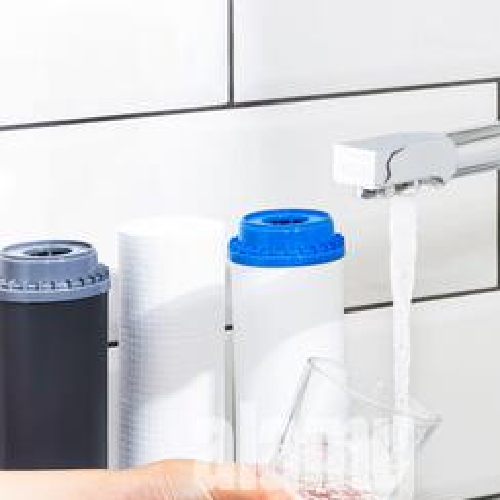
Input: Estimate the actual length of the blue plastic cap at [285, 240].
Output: It's about 0.07 metres long.
